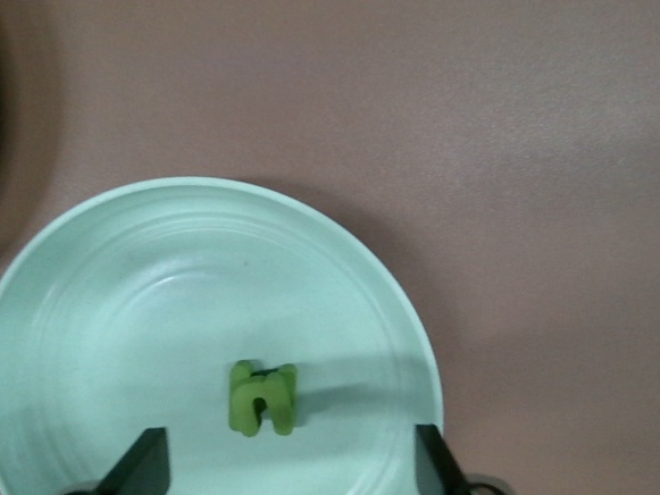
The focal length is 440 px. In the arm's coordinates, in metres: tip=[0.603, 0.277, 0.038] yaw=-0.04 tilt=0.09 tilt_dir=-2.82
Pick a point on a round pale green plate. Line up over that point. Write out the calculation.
Round pale green plate: at (120, 318)
Spot straight below the gripper: (304, 391)
Gap right in the image: about -0.084 m
Gap up in the image: about 0.034 m
Image right, in the arm's axes = (cos(yaw), sin(yaw)) = (cos(-0.04), sin(-0.04)) = (0.999, -0.040)
Image up, in the arm's axes = (-sin(yaw), cos(yaw)) = (0.040, 0.999)
Move = gap right * image right + gap up * image up = -0.084 * (0.999, -0.040) + 0.034 * (0.040, 0.999) = (-0.083, 0.037) m
New position = tip + move = (0.603, 0.277) + (-0.083, 0.037) = (0.520, 0.314) m
Length of the move = sqrt((-0.083)^2 + 0.037^2) = 0.091 m
Lined up already (within 0.02 m)? 0.091 >= 0.02, so no
